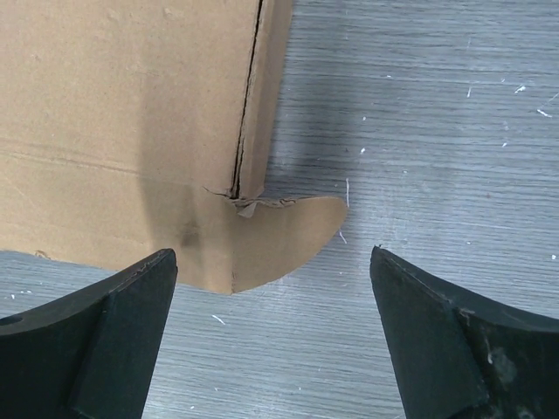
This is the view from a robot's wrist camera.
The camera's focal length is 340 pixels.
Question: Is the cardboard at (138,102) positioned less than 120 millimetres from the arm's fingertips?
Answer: Yes

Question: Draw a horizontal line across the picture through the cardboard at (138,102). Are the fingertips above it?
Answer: No

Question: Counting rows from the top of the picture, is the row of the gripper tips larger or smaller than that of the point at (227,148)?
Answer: Larger

